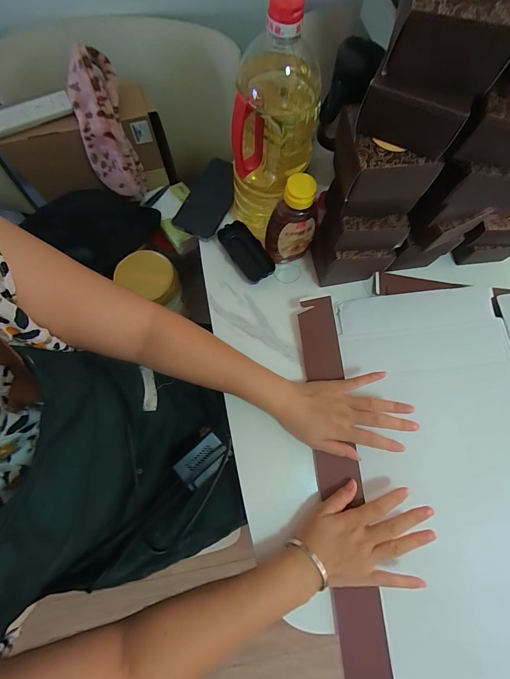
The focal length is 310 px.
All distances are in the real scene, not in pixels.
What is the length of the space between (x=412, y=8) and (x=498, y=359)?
439mm

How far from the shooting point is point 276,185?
1.456 feet

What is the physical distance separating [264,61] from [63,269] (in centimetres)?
32.7

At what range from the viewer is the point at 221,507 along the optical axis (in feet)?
1.533

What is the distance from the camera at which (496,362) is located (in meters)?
0.463

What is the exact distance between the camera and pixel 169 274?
25.47 inches

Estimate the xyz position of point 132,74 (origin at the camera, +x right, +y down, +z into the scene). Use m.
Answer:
(-0.257, -0.554, 0.647)

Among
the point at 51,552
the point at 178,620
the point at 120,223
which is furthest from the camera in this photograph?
the point at 120,223

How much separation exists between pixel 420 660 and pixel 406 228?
57.1 cm

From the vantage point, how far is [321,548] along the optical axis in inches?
14.79

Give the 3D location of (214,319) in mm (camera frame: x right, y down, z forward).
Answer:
(-66, -33, 504)

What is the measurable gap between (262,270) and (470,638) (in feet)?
1.978

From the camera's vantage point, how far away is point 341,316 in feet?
1.653

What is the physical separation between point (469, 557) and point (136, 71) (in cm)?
104.6

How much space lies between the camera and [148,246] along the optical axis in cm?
67.7

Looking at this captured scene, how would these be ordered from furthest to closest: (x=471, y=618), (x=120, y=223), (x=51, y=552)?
(x=120, y=223)
(x=471, y=618)
(x=51, y=552)

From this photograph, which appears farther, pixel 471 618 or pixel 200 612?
pixel 471 618

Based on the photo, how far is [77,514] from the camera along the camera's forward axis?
29.7 centimetres

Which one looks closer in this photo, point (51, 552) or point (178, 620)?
point (51, 552)

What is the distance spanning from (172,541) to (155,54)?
867 millimetres

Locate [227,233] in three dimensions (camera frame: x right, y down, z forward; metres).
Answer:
(-0.046, -0.180, 0.523)

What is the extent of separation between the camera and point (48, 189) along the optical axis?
0.622 meters

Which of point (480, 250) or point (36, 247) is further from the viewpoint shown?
point (480, 250)
